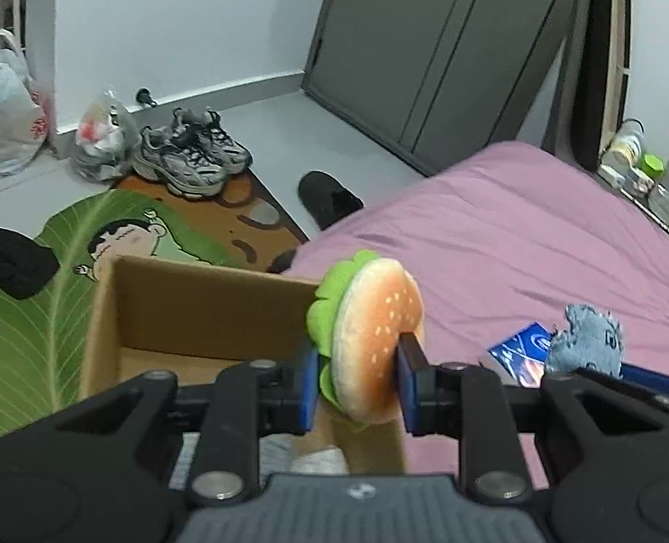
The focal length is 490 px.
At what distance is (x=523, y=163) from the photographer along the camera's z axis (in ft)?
2.121

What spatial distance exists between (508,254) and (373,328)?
393 millimetres

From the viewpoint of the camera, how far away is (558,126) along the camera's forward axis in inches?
29.47

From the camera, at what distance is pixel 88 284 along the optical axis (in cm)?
87.4

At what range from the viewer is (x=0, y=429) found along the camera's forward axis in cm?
61.5

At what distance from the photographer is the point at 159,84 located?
1217mm

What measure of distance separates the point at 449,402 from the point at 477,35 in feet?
4.366

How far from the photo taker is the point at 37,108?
96.0 centimetres

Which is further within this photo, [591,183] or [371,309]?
[591,183]

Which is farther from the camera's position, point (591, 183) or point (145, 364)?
point (591, 183)

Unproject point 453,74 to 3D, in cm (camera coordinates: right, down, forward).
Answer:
(34.3, -56.9, 129.0)

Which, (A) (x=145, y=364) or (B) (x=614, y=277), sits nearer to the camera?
(A) (x=145, y=364)

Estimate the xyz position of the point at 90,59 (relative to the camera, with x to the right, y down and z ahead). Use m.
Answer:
(-0.610, -0.506, 1.000)

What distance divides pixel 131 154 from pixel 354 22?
842 millimetres

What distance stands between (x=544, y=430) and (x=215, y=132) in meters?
1.180

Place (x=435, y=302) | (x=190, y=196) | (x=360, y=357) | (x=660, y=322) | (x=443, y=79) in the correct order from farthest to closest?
(x=443, y=79), (x=190, y=196), (x=660, y=322), (x=435, y=302), (x=360, y=357)

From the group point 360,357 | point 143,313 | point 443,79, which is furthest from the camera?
point 443,79

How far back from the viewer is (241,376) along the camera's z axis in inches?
4.00

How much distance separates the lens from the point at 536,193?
59.5 cm

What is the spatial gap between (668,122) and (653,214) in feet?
1.329

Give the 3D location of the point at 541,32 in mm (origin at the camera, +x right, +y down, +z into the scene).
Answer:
(536, -616, 1063)

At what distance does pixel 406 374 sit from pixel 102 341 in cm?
17.5

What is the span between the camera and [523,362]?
0.369 metres
